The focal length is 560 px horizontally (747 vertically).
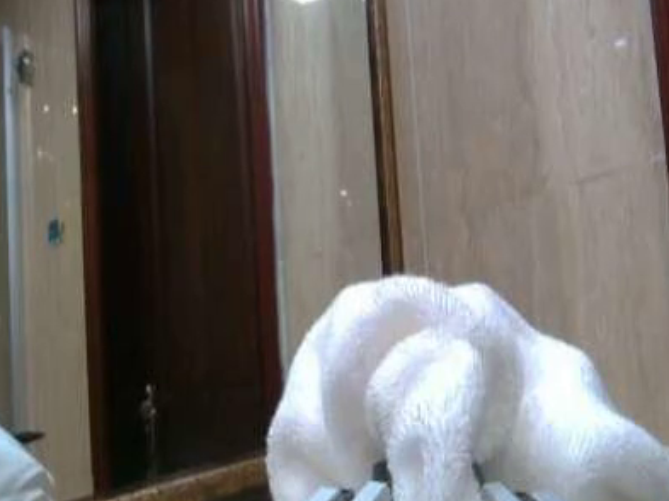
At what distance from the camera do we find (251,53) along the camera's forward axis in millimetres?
1260

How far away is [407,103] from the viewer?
1001mm

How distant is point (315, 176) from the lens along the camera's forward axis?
3.735 feet

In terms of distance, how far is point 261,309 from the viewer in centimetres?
118.7

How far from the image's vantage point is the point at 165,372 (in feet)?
5.194

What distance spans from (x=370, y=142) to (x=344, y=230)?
0.136 metres

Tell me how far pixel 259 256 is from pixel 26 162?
1.170 m

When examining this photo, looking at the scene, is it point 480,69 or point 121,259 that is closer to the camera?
point 480,69

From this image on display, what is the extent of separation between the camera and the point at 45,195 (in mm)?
1879

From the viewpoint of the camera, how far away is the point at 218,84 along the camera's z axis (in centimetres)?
148.3

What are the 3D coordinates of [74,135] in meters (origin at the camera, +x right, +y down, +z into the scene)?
(-0.777, -0.255, 1.783)

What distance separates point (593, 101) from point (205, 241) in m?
1.014

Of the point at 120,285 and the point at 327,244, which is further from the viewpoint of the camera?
the point at 120,285

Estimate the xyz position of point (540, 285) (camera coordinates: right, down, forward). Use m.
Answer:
(0.314, 0.040, 0.813)

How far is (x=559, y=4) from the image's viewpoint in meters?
0.830

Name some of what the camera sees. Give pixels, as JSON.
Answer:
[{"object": "towel", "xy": [440, 374]}]

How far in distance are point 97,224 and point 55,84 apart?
45.4 cm

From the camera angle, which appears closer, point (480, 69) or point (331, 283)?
point (480, 69)
